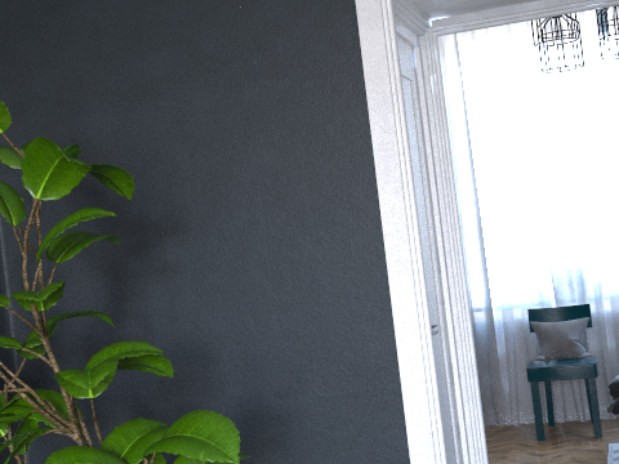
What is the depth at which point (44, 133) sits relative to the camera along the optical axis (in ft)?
12.8

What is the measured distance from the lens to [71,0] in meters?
3.85

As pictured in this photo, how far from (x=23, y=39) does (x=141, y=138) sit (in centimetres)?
56

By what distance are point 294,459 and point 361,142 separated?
104cm

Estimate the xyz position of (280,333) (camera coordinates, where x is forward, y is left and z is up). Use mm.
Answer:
(3689, 95, -327)

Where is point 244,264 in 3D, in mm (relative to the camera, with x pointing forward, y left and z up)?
(3715, 213, -107)

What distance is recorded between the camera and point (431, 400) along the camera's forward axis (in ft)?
11.6

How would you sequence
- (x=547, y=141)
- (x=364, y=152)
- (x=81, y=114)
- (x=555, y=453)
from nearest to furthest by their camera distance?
1. (x=364, y=152)
2. (x=81, y=114)
3. (x=555, y=453)
4. (x=547, y=141)

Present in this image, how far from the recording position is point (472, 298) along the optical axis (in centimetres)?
812

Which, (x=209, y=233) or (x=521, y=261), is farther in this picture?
(x=521, y=261)

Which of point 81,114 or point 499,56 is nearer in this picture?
point 81,114

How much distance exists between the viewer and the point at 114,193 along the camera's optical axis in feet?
12.6

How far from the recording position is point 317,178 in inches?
143

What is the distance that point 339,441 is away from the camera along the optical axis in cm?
365

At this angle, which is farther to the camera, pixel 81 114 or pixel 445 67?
pixel 445 67

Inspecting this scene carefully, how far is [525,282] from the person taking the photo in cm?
795

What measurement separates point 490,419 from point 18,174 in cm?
501

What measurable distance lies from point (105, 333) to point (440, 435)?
1168 mm

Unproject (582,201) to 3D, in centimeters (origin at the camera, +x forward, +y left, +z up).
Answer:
(785, -182, 20)

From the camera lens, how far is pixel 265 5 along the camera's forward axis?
12.1 ft

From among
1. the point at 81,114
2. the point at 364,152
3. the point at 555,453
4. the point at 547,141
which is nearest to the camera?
the point at 364,152

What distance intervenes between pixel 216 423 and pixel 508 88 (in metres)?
5.95

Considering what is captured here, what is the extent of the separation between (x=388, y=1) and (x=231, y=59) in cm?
54
